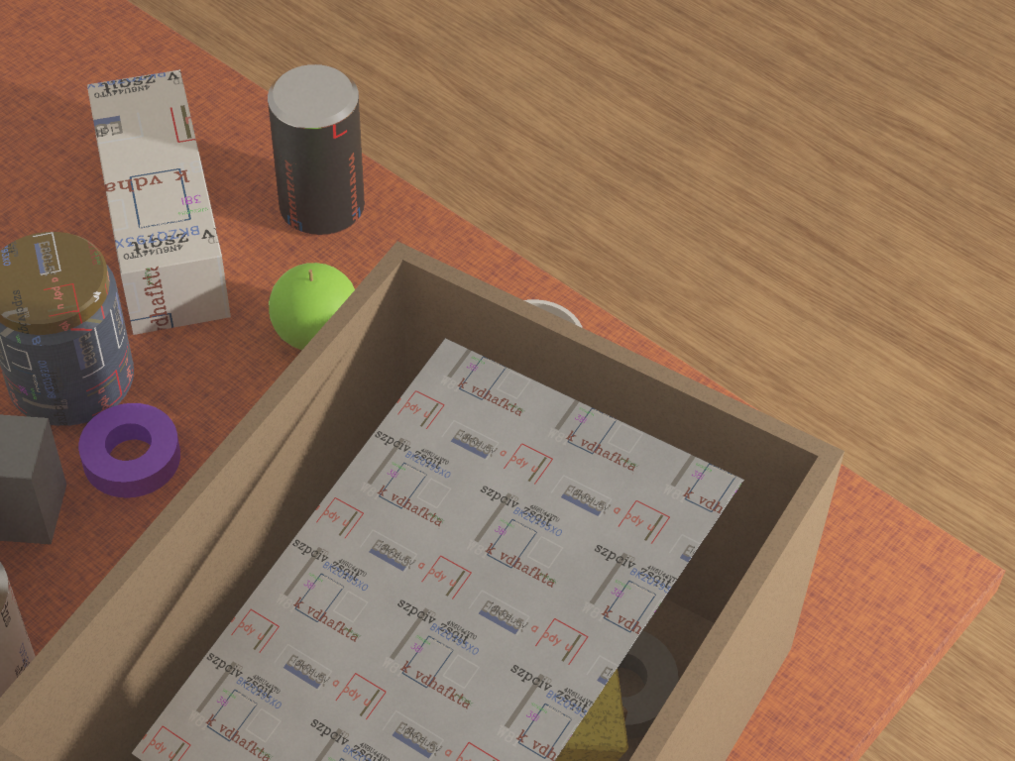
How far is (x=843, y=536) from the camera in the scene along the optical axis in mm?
1302

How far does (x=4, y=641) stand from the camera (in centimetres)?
114.7

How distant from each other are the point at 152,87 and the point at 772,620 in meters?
0.661

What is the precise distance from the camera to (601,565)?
3.340 feet

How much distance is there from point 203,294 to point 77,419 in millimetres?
130

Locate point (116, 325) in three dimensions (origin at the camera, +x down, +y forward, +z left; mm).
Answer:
(-38, 1306, 268)

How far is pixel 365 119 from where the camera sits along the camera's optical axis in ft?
8.595

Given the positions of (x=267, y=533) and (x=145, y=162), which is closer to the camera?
(x=267, y=533)

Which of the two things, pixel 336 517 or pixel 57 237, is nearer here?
pixel 336 517

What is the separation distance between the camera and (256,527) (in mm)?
1134

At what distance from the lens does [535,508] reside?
1048 mm

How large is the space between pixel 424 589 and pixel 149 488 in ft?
1.102

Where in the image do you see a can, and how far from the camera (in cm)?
(317, 149), 138.5 cm

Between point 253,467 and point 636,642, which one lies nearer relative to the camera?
point 253,467

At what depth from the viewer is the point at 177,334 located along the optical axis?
1400 mm

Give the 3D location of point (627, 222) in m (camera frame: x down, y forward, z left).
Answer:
(-0.208, 2.511, -0.158)

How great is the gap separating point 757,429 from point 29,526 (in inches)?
19.71

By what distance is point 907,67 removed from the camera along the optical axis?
2.706 metres
